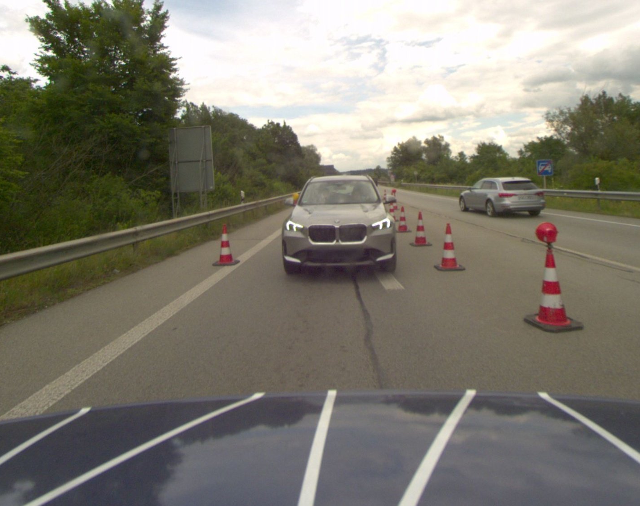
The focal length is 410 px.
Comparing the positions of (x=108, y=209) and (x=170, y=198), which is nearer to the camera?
(x=108, y=209)

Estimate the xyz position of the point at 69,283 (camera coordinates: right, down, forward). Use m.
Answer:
(-4.01, 0.43, 6.89)

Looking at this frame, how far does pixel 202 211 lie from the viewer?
14870mm

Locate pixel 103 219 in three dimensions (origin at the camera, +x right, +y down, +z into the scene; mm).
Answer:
(-6255, -1037, 12094)

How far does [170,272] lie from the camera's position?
26.9 feet

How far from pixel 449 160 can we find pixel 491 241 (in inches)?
2523

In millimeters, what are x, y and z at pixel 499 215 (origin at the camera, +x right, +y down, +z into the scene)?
(6225, -1315, 13934)

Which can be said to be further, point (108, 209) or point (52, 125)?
point (52, 125)

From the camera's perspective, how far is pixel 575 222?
42.7 ft

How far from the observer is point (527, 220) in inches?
563

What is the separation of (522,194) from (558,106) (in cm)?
3929

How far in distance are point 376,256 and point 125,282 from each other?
4485 millimetres

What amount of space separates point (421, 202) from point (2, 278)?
2259 cm

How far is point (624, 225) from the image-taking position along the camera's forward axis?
39.0 feet

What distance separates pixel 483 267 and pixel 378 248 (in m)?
2.53

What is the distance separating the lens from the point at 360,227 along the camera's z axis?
621 centimetres

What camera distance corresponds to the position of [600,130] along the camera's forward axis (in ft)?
137

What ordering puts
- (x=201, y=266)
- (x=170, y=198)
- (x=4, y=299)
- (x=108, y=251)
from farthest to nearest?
(x=170, y=198) > (x=201, y=266) > (x=108, y=251) > (x=4, y=299)

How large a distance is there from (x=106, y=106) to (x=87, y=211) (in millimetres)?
4181

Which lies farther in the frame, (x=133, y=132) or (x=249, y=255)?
(x=133, y=132)

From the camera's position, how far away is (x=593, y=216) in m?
14.3

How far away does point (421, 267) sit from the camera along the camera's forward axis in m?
7.67

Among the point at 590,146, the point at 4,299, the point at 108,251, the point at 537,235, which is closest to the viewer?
the point at 4,299
